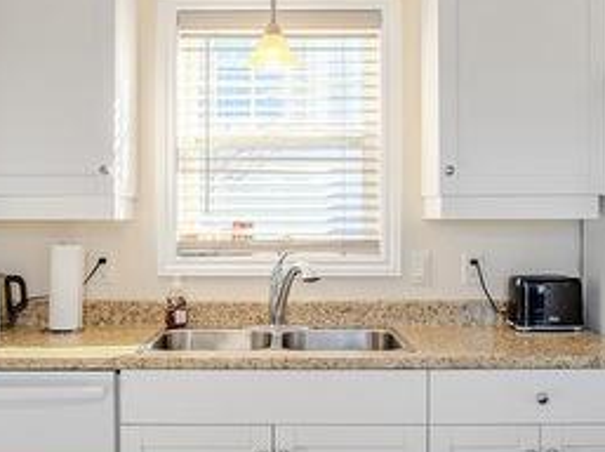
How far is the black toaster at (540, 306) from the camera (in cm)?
275.4
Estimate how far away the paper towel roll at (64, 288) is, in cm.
278.7
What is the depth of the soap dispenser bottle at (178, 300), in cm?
289.8
